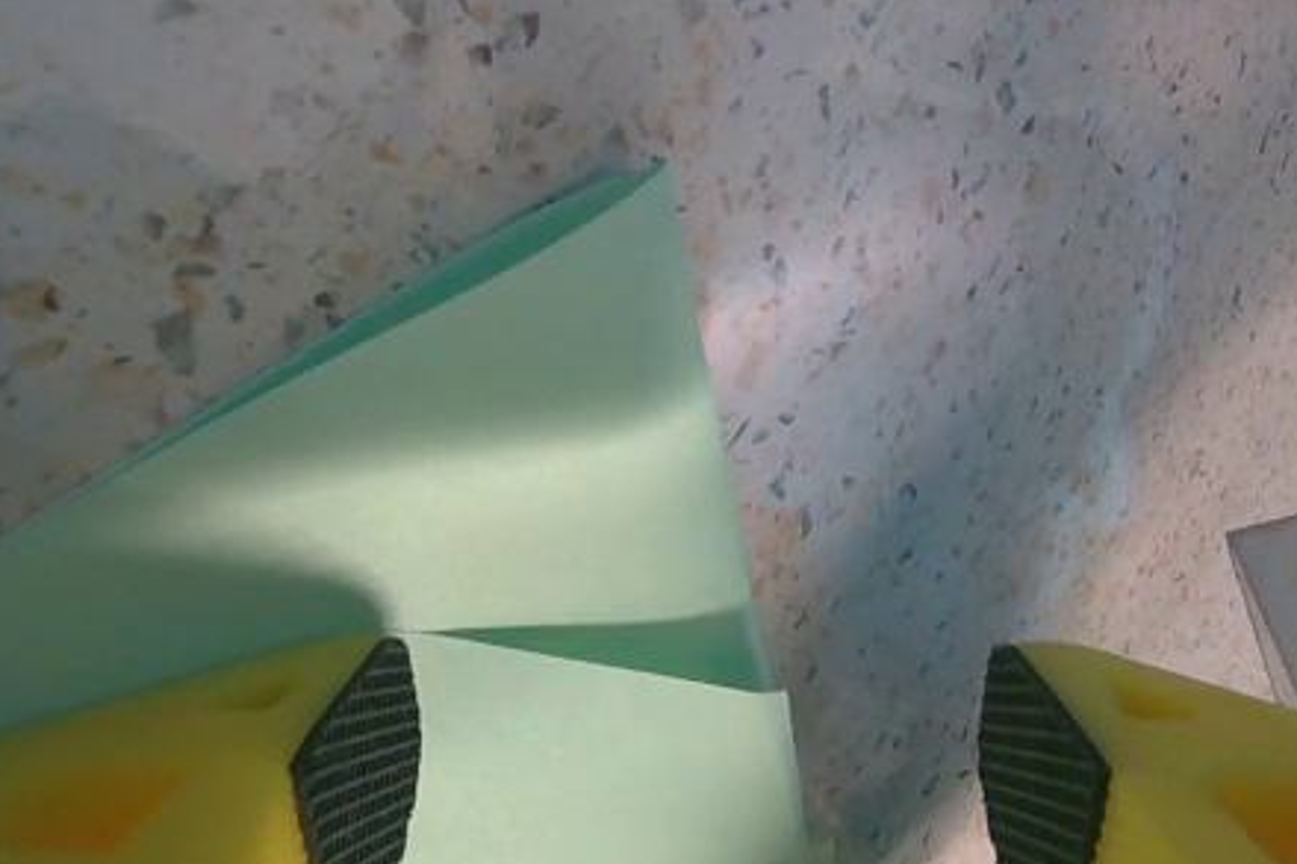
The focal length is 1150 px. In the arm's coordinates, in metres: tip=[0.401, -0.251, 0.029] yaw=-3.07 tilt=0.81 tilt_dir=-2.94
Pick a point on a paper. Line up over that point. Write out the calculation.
Paper: at (493, 455)
Spot straight below the gripper: (545, 587)
Gap right in the picture: about -0.005 m
Gap up in the picture: about 0.016 m
Picture right, in the arm's axes = (cos(yaw), sin(yaw)) = (cos(-3.07), sin(-3.07)) = (-0.997, -0.072)
Picture up, in the arm's axes = (-sin(yaw), cos(yaw)) = (0.072, -0.997)
Move = gap right * picture right + gap up * picture up = -0.005 * (-0.997, -0.072) + 0.016 * (0.072, -0.997) = (0.006, -0.016) m
New position = tip + move = (0.401, -0.251) + (0.006, -0.016) = (0.407, -0.267) m
Length of the move = sqrt(0.006^2 + (-0.016)^2) = 0.017 m
Lined up before the move (within 0.02 m)? 0.017 < 0.02, so yes
